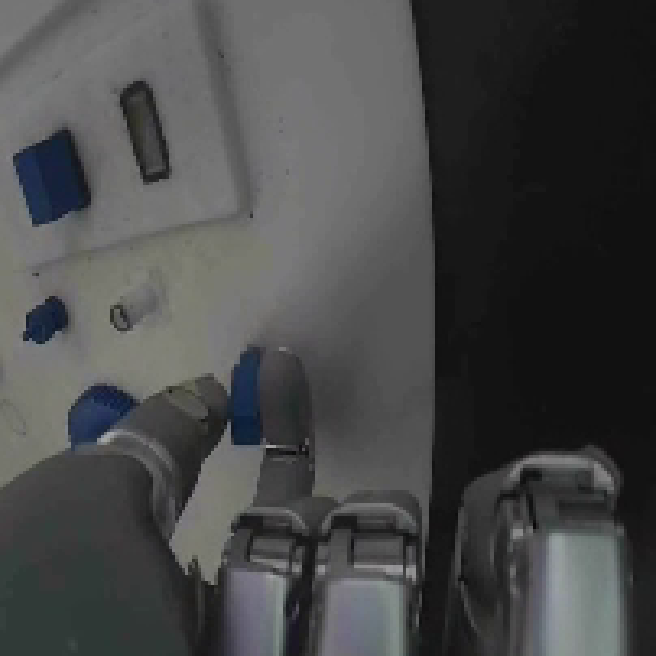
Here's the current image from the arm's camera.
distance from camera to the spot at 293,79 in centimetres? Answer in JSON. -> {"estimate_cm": 11.4}
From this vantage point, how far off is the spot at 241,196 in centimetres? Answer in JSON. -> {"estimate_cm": 12.5}
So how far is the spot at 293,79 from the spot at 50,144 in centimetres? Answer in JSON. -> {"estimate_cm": 7.7}
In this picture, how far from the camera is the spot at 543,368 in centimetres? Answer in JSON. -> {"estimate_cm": 12.9}
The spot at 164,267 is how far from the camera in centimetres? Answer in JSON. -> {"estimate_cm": 15.0}
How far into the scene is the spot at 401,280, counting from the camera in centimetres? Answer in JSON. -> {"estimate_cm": 12.7}
